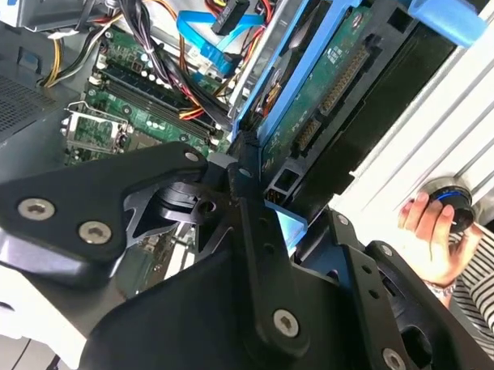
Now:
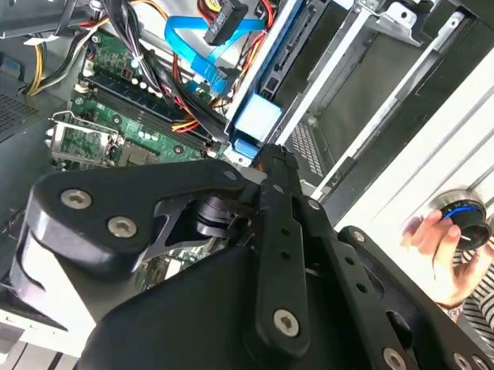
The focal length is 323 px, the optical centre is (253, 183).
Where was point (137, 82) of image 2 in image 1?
[146, 74]
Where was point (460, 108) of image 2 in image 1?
[446, 99]
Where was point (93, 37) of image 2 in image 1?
[106, 33]
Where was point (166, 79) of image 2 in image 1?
[174, 70]
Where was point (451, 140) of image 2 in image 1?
[438, 129]
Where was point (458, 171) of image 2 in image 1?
[446, 159]
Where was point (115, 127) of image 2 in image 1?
[125, 117]
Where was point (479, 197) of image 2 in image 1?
[465, 184]
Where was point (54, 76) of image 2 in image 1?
[69, 69]
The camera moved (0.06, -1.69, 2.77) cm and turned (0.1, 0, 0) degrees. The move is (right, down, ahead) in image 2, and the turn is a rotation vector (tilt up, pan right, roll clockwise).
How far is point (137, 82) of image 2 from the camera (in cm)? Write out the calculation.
Match in image 1: (146, 74)
Lens distortion: small
Corrected for the turn = (146, 74) rotated by (-0.1, 0, 0) degrees = (146, 75)
Parallax in x = 146 - 137 = 9 px, too small to triangulate
Estimated depth ≈ 33.1 cm
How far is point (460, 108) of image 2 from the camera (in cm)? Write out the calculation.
Match in image 1: (446, 99)
Lens distortion: small
Corrected for the turn = (446, 99) rotated by (-0.1, 0, 0) degrees = (446, 100)
Parallax in x = 446 - 460 = -14 px
Pixels from centre = 446 - 253 = 193 px
Depth = (focal length × move right - pixels from centre × move ahead) / parallax = (323 × 0.06 - 193 × 2.77) / (-14) = (19.38 - 534.61) / (-14) = -515.23 / (-14) = 36.8 cm
